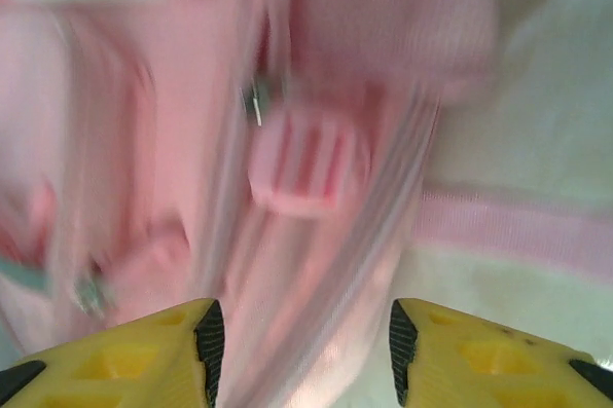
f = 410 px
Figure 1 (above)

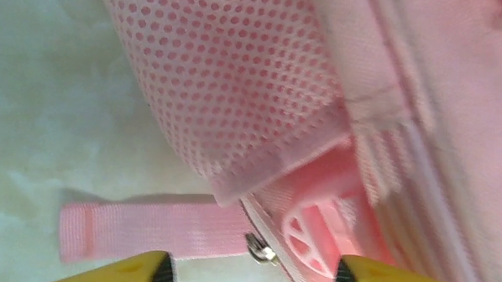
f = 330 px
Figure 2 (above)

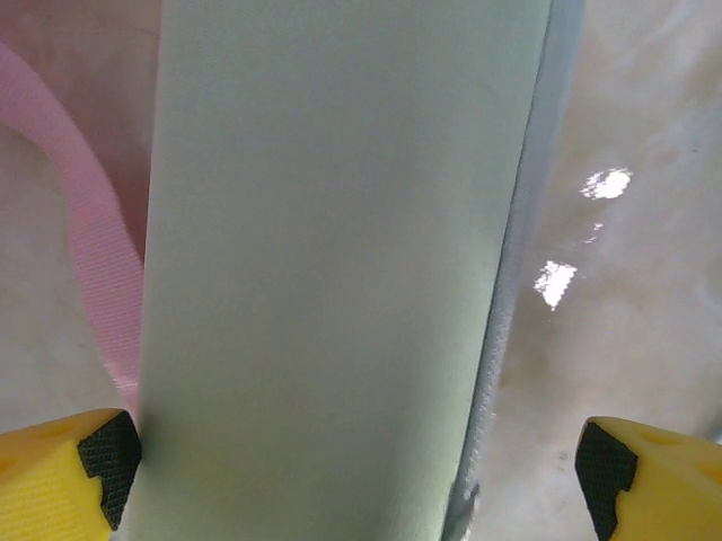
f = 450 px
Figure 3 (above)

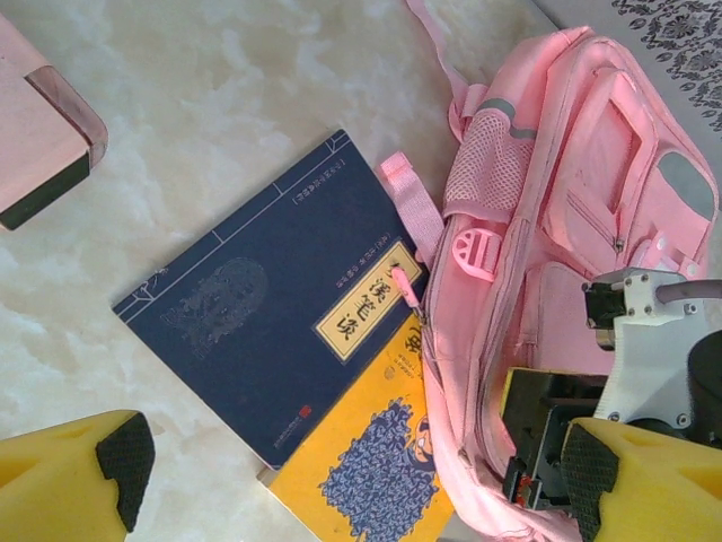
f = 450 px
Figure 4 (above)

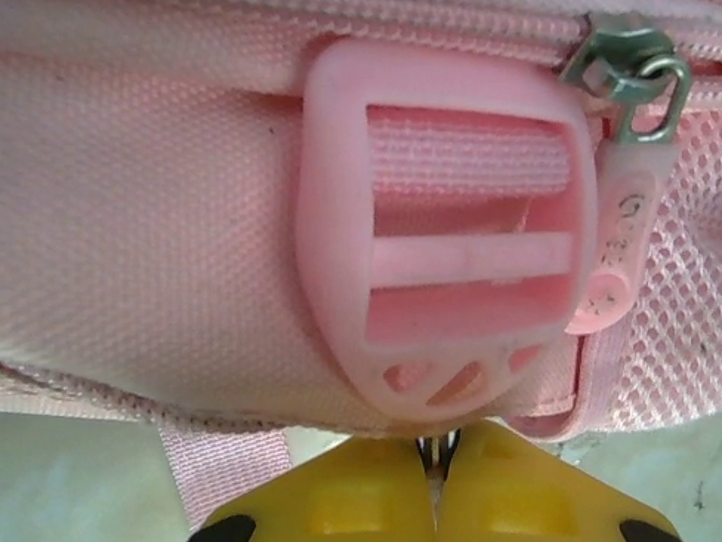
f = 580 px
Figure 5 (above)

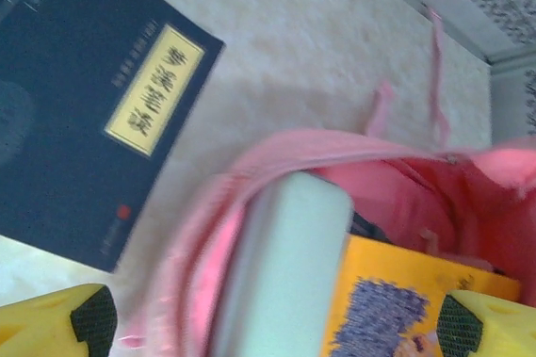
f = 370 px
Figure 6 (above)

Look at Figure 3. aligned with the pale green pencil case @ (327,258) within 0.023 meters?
No
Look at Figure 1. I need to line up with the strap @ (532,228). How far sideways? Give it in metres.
In the left-right direction, the strap @ (532,228) is displaced from the claw by 0.092 meters right.
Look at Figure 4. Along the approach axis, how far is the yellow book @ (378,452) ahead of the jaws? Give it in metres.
The fingertips would draw even with the yellow book @ (378,452) after a forward move of 0.148 meters.
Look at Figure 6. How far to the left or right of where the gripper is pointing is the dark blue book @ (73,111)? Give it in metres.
To line the gripper up with the dark blue book @ (73,111), it needs to move 0.123 meters left.
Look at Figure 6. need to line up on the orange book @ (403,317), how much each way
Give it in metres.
For a straight-on approach to the orange book @ (403,317), shift the end effector 0.091 meters right and 0.137 meters down.
